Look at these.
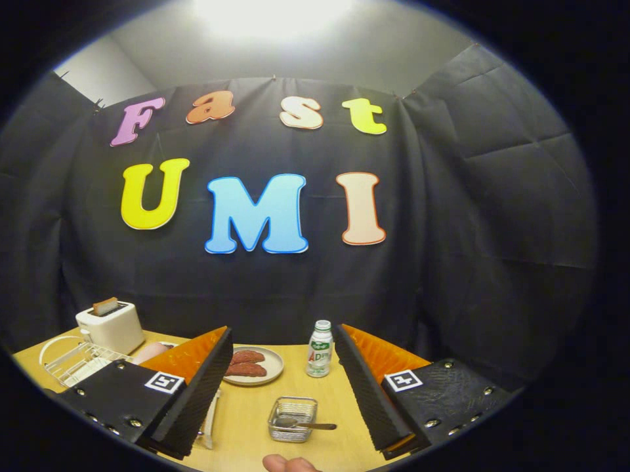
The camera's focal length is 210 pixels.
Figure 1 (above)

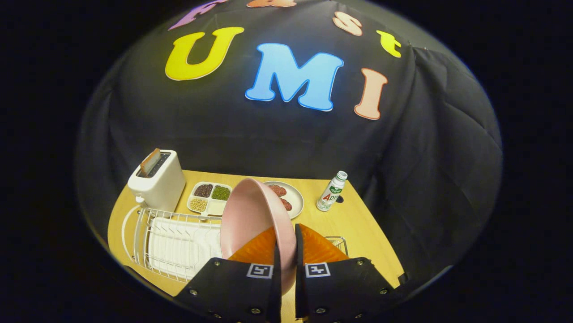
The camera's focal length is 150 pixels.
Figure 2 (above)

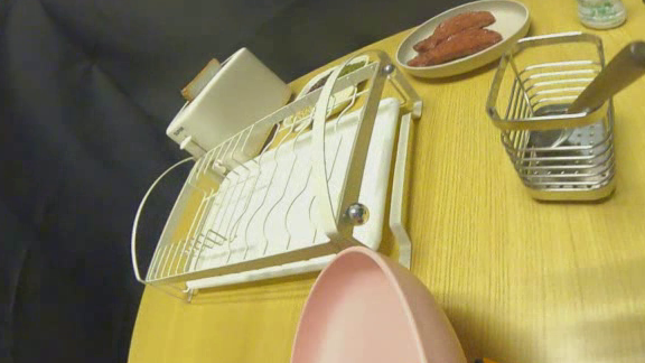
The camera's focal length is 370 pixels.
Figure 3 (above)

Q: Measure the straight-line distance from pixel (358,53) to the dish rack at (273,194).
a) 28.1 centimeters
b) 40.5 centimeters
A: b)
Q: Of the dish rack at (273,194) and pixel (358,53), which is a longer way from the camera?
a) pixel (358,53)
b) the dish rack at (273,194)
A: a)
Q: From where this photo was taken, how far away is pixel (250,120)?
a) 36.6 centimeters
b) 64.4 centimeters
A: b)
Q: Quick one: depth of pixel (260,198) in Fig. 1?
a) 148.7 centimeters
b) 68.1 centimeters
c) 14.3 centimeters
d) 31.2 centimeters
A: b)
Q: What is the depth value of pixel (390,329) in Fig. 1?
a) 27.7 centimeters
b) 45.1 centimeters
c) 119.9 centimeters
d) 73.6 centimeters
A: d)
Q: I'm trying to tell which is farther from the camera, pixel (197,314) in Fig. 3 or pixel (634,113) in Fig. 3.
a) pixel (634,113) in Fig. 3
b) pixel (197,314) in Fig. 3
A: b)
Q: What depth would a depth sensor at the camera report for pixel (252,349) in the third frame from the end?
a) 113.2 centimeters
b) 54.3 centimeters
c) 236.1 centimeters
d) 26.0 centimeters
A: b)
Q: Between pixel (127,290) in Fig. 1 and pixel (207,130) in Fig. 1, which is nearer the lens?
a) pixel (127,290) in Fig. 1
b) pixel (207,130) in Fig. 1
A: a)
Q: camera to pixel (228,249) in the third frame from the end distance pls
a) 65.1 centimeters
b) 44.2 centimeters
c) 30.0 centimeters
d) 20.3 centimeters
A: a)
